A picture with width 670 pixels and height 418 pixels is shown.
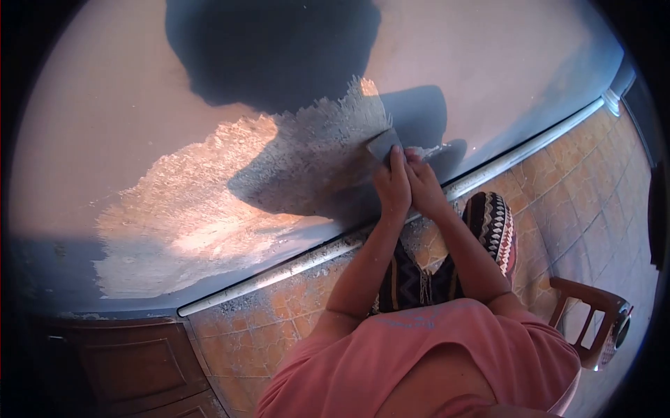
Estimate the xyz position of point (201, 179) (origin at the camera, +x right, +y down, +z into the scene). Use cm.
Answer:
(-19.5, -5.1, 26.0)

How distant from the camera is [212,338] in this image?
987mm

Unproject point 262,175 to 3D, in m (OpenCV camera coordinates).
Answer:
(-0.119, -0.064, 0.322)

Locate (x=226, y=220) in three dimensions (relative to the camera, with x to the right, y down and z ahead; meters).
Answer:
(-0.226, 0.011, 0.393)

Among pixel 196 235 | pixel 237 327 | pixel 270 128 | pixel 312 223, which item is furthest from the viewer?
pixel 237 327

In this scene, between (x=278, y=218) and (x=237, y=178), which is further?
(x=278, y=218)

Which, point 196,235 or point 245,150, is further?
point 196,235

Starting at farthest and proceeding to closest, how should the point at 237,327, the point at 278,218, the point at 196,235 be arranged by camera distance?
the point at 237,327
the point at 278,218
the point at 196,235

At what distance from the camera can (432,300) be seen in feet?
1.477

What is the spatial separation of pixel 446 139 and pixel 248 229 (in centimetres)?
51.8

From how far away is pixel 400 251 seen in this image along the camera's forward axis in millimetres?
613

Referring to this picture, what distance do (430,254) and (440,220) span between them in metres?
0.499

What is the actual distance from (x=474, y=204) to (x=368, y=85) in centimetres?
32.7

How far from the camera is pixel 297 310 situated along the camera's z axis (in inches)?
34.78

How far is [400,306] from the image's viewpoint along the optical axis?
1.684 ft

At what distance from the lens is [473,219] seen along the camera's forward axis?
1.258ft

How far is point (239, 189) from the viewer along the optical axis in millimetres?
326

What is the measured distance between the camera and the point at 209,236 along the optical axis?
1.382 ft

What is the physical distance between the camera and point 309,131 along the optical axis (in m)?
0.274

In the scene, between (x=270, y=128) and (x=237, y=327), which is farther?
(x=237, y=327)

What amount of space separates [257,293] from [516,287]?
1183 mm

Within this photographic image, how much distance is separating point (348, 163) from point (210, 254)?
1.455 ft

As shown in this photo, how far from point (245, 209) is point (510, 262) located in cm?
56.1
